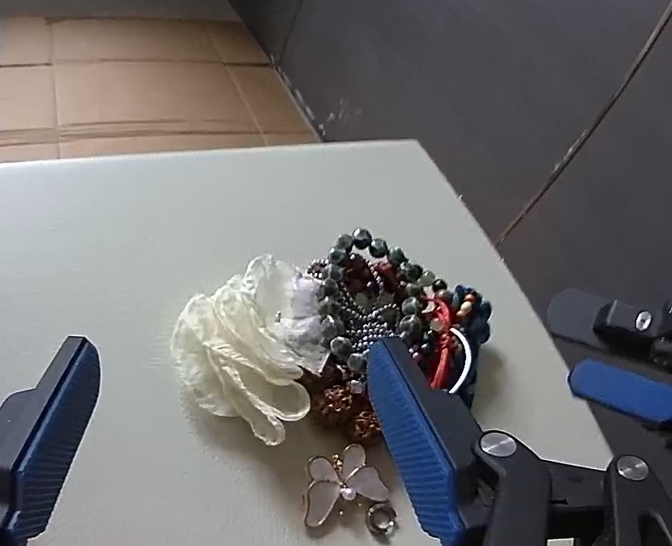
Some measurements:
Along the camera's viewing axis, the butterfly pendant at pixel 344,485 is twenty centimetres out.
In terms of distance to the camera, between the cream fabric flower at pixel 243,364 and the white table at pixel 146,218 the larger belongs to the white table.
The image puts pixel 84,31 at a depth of one hundred one centimetres.
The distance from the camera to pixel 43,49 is ninety-one centimetres.
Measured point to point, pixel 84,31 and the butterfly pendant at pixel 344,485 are one hundred twenty-two centimetres apart.
